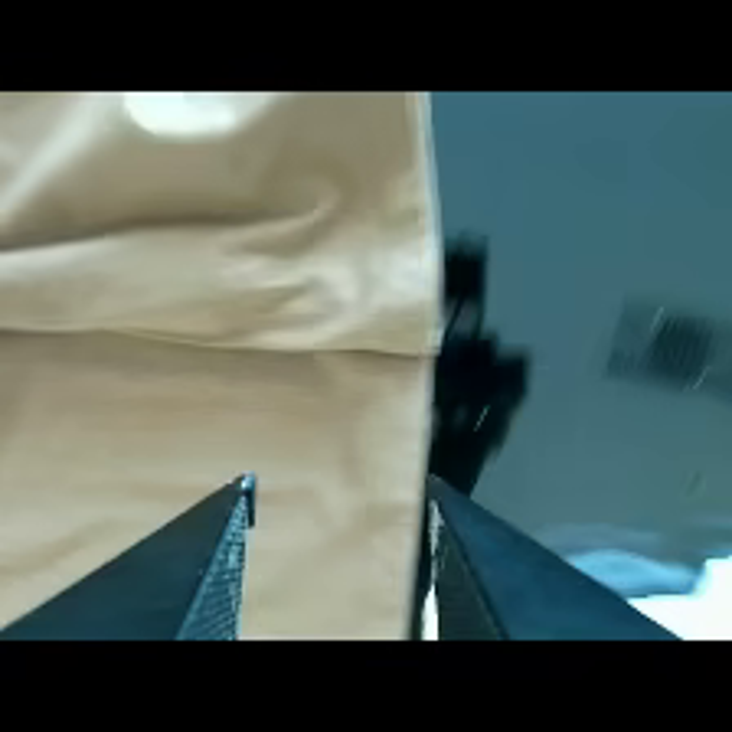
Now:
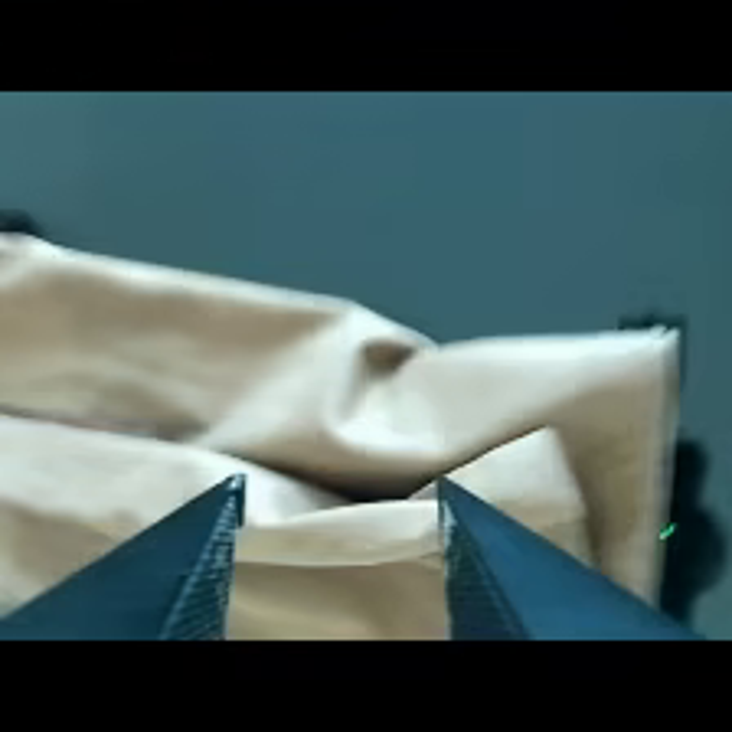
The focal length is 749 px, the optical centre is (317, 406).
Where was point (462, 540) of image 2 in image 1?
on the gripper
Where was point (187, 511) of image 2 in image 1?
on the gripper
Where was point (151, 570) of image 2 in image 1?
on the gripper
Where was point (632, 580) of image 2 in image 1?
[384, 606]
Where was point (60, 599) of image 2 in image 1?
on the gripper
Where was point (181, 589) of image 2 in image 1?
on the gripper
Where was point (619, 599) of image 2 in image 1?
on the gripper
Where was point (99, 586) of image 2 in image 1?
on the gripper
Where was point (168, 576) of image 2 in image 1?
on the gripper
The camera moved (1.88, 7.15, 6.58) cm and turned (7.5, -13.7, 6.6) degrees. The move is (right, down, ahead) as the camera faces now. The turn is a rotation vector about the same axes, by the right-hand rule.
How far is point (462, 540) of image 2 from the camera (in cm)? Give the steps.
In image 1: it moves with the camera, so can't triangulate
Estimated depth ~ 14.2 cm
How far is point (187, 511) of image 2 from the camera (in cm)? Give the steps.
In image 1: it moves with the camera, so can't triangulate
Estimated depth ~ 14.3 cm
